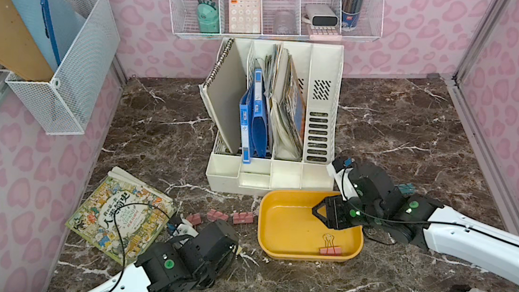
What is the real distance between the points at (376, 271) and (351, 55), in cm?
67.9
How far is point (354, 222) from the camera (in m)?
0.71
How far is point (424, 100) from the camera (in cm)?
117.0
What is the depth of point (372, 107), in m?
1.15
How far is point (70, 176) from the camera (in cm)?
98.1
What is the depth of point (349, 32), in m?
1.01
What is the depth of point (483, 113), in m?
1.15
